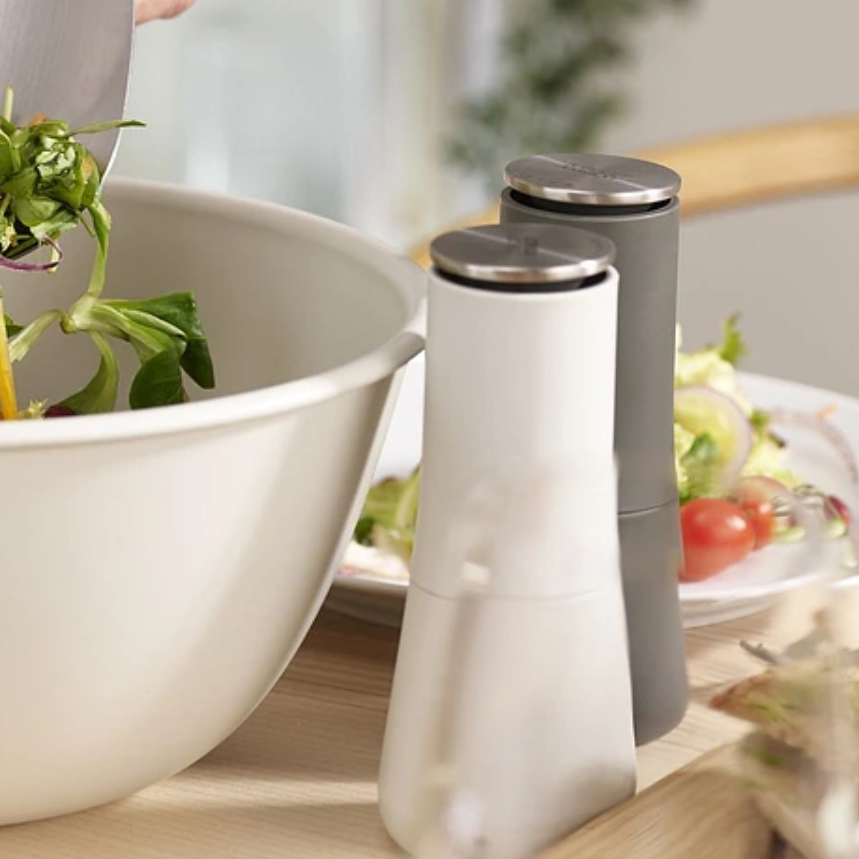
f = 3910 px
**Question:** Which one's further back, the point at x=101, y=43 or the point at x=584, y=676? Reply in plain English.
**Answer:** The point at x=101, y=43 is farther.

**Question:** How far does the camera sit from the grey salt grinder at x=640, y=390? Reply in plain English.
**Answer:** Roughly 108.8 cm from the viewpoint.

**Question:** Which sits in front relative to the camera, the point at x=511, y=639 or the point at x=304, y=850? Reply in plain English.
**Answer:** The closer one is the point at x=511, y=639.

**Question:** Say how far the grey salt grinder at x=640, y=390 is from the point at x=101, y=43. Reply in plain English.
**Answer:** I get 22.6 cm.

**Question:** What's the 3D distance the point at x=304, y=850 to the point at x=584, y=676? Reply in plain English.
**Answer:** Approximately 9.4 cm.

